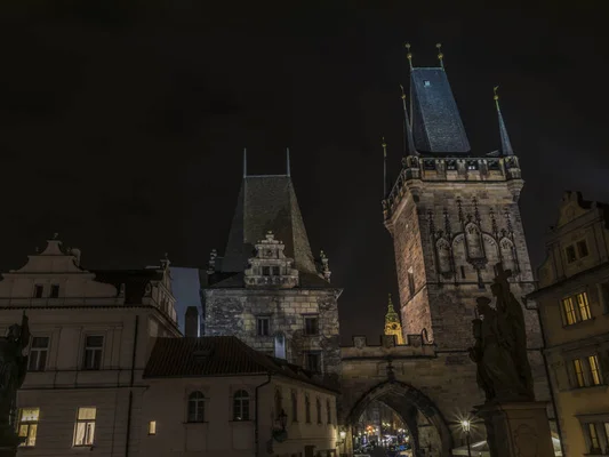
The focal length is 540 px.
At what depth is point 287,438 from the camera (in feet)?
70.3

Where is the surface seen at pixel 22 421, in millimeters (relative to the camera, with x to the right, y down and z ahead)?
(-10765, 7344, 20619)

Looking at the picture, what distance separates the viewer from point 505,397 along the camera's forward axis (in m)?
10.7

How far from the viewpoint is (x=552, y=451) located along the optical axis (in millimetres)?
10394

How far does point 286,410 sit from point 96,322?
861 cm

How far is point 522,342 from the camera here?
36.2 feet

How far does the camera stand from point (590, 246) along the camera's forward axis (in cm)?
2122

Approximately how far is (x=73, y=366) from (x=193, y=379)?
4918mm

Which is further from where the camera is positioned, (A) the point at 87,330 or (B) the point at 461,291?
(B) the point at 461,291

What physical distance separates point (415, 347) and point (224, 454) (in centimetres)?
1668

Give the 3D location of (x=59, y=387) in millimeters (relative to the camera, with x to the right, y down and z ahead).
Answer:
(-9594, 6254, 21229)

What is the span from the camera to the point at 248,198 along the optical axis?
38.3 m

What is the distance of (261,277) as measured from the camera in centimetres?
3186

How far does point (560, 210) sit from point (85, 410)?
20.9m

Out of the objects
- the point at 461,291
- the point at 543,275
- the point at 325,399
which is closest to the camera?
the point at 543,275

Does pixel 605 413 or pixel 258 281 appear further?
pixel 258 281

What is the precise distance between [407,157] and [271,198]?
34.4ft

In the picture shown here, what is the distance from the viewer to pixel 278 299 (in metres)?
31.5

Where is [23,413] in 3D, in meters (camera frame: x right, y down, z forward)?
(-10.83, 7.11, 20.82)

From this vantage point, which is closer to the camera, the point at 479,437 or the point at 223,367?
the point at 223,367

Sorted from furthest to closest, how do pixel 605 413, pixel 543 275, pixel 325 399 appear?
pixel 325 399 > pixel 543 275 > pixel 605 413

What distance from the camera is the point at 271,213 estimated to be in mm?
37160

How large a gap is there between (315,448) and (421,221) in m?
18.2
